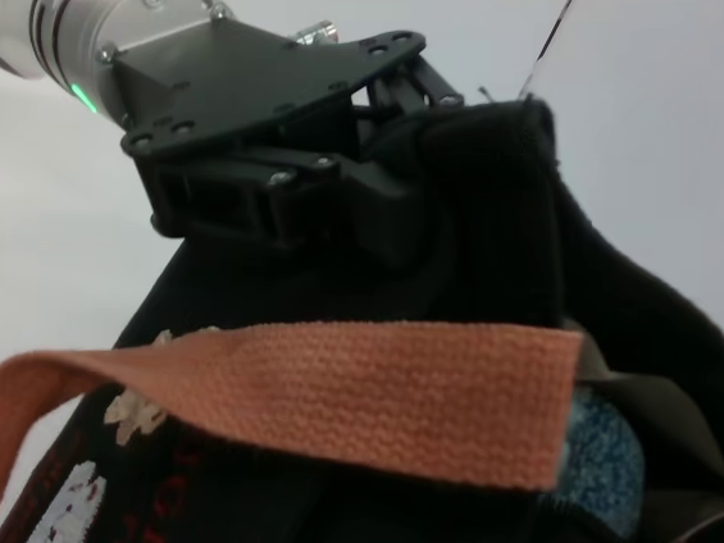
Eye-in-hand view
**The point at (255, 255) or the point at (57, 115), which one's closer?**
The point at (255, 255).

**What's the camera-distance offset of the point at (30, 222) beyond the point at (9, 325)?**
7.6 centimetres.

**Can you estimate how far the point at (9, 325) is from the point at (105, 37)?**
27.9 centimetres.

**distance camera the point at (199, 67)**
21.5 centimetres.

